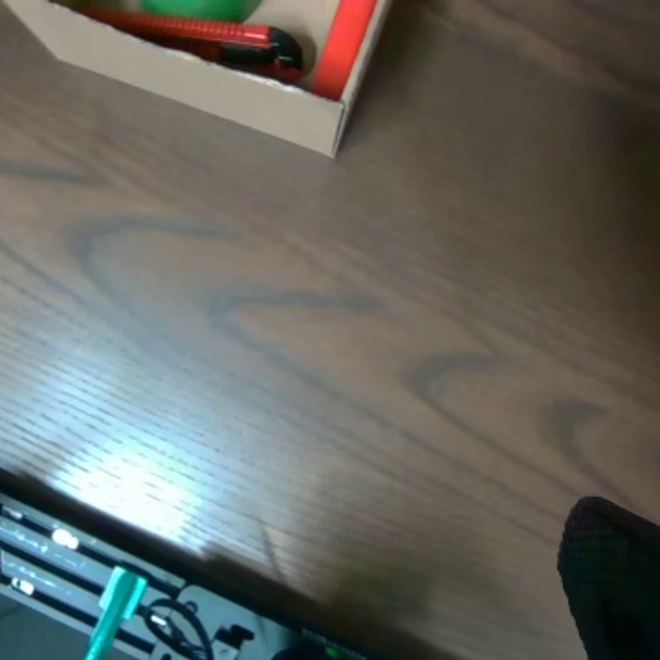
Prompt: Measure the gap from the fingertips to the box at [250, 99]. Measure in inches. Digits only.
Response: 10.7

